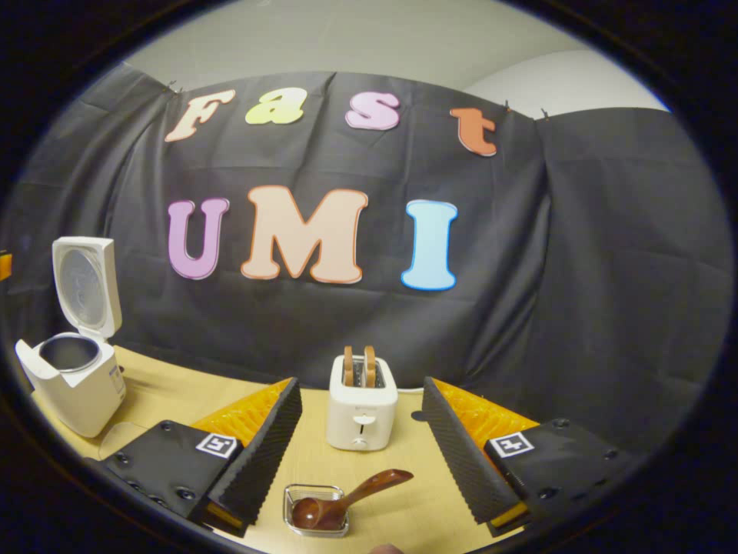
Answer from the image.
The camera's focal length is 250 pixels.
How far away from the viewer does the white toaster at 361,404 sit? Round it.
roughly 0.39 meters

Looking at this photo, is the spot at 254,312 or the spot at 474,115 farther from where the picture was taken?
the spot at 474,115

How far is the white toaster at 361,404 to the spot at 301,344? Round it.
roughly 0.43 meters

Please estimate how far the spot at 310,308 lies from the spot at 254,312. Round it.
roughly 0.19 meters

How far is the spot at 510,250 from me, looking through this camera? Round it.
roughly 0.78 meters

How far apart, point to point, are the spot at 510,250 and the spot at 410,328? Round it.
roughly 0.48 meters

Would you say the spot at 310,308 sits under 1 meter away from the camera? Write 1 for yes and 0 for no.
1

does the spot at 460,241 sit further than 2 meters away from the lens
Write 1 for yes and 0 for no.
0

